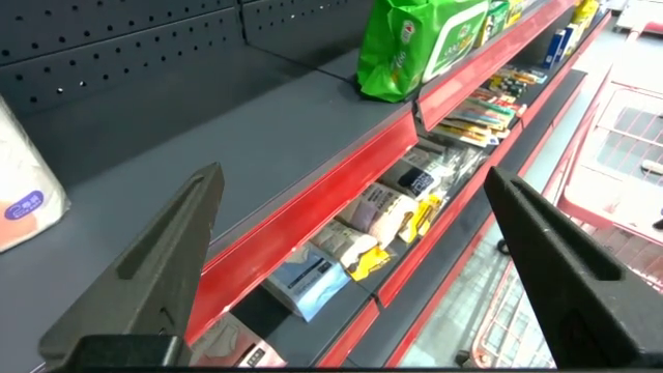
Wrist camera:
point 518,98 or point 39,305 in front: point 39,305
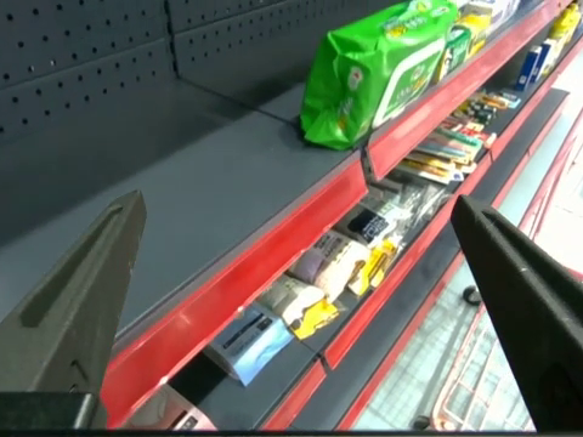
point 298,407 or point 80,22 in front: point 80,22
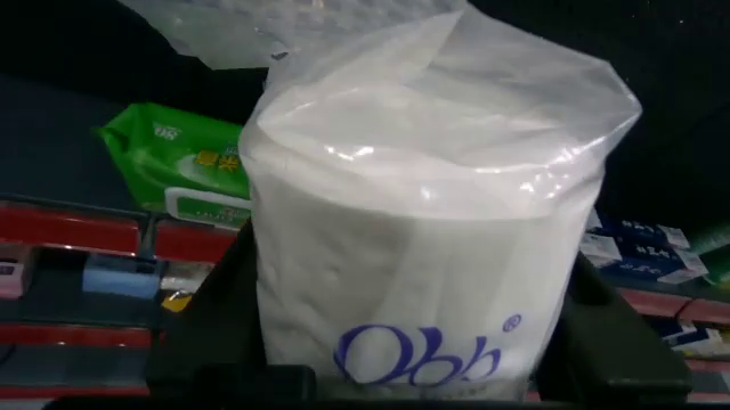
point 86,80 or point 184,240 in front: point 184,240
